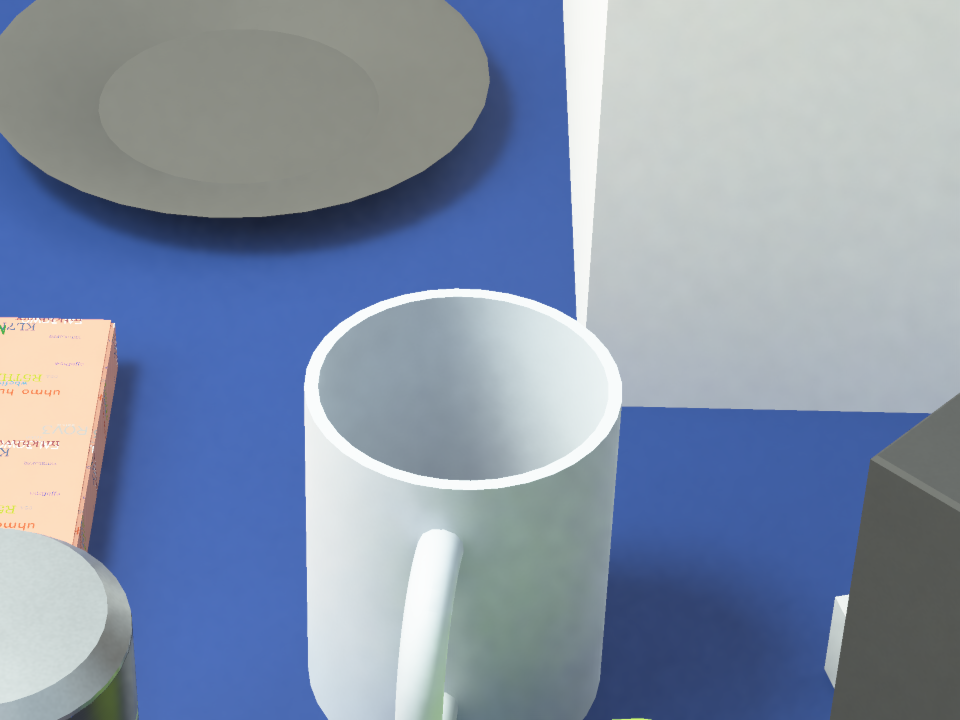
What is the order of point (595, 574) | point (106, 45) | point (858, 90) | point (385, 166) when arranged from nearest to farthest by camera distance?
point (595, 574), point (858, 90), point (385, 166), point (106, 45)

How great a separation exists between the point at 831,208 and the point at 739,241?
25mm

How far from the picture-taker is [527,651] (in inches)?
24.14

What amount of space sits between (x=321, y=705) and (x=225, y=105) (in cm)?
25.4

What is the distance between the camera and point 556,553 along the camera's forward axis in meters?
0.60

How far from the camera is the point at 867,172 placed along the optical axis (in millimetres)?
690

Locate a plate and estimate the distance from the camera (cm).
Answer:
(238, 98), 84.2 cm

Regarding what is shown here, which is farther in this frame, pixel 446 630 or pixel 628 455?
pixel 628 455

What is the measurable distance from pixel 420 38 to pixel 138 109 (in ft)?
0.30

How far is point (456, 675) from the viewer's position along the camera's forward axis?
613 millimetres

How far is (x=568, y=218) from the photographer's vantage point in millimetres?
805

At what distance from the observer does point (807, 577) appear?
0.69 metres

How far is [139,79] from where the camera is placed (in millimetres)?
849

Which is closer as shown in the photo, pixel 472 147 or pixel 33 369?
pixel 33 369

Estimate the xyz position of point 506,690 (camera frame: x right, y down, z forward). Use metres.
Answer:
(0.006, 0.075, 0.618)

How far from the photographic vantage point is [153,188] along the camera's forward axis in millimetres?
790

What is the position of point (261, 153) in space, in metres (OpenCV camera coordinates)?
(-0.065, -0.062, 0.820)

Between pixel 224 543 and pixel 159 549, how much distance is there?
1.6 centimetres
